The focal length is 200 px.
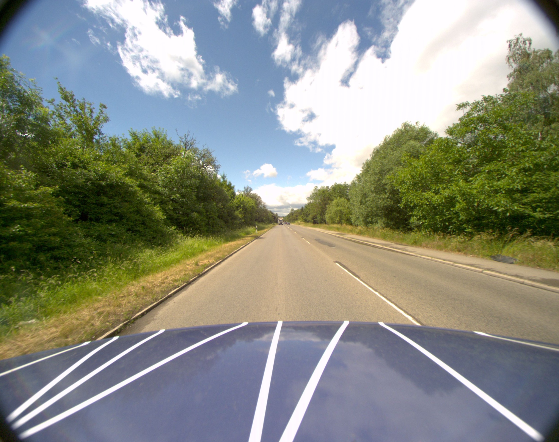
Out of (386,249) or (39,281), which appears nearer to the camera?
(39,281)

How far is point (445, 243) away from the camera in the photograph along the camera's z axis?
1007 cm

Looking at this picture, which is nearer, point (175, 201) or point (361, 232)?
point (175, 201)

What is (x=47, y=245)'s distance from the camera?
4.92 metres

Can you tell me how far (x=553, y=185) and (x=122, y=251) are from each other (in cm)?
1657

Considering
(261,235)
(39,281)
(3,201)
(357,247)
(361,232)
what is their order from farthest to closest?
(261,235) > (361,232) > (357,247) > (39,281) > (3,201)

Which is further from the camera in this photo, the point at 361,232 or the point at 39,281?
the point at 361,232

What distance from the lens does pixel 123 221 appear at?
9222 millimetres

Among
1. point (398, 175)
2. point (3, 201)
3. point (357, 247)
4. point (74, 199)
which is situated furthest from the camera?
point (398, 175)

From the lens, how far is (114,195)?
359 inches

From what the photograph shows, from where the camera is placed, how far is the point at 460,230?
10957mm

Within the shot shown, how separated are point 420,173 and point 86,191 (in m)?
17.1

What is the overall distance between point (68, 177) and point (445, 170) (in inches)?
695

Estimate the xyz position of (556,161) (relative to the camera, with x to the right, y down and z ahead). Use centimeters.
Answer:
(1400, -313, 996)

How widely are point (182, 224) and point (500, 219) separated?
59.6 feet

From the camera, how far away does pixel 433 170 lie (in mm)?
11396

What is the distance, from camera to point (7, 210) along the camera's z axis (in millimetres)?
4682

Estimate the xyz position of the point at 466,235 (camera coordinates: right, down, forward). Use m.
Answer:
(9.83, 0.67, 10.36)

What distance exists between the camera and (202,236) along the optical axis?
16.2 metres

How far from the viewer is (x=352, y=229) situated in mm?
23441

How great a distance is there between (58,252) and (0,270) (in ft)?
4.06

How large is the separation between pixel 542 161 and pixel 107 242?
19017mm

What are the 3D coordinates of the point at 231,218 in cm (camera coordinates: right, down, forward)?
(-671, -62, 2663)
